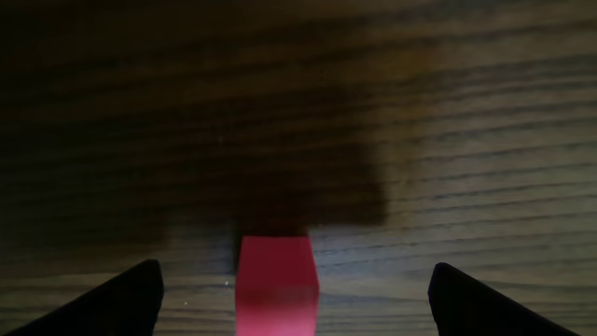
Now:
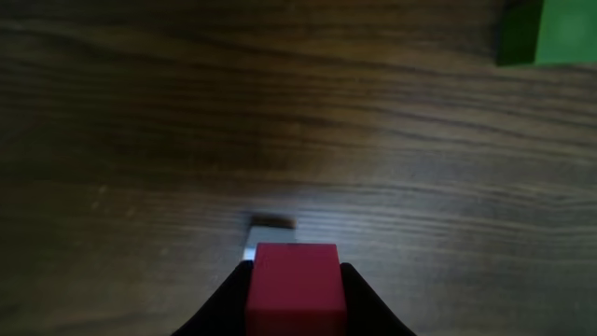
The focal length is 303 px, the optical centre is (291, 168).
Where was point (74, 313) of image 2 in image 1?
out of view
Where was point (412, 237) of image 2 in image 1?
out of view
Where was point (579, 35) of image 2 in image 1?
out of view
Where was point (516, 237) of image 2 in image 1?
out of view
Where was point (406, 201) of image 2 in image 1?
out of view
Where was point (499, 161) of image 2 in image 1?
out of view
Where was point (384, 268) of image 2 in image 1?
out of view
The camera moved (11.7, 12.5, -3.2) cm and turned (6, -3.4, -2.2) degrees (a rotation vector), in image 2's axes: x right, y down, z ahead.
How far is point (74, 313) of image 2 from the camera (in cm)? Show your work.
Match in image 1: out of view, so can't triangulate
Depth by eye ≈ 18.6 cm
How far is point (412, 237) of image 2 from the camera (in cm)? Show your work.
Match in image 1: out of view, so can't triangulate
Depth by eye ≈ 17.3 cm
